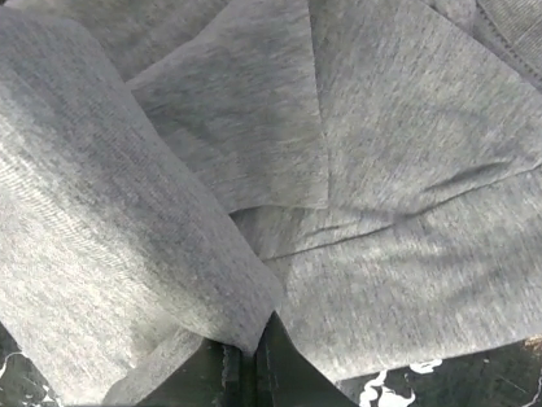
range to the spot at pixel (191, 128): 20.3 cm
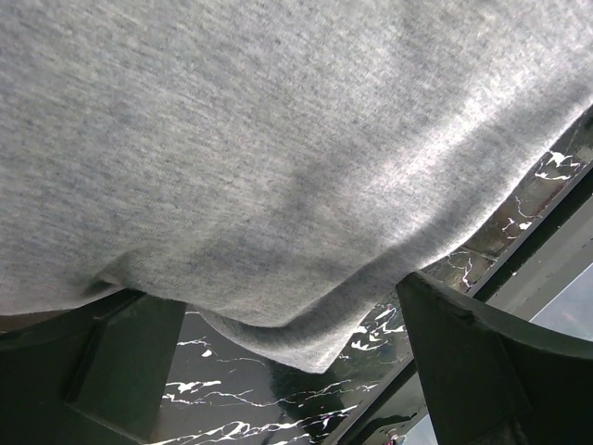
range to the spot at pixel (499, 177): 12.3 cm
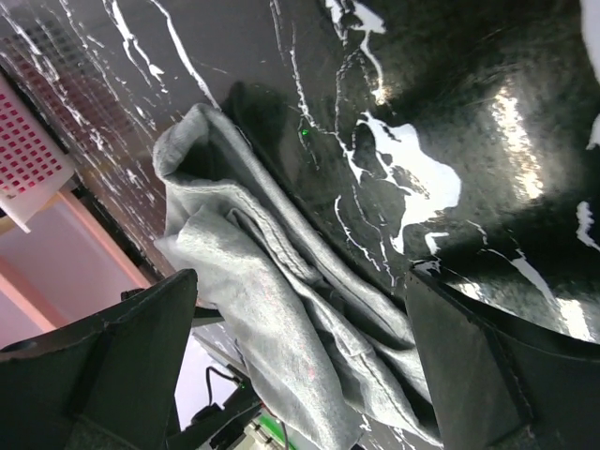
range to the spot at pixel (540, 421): 6.6 cm
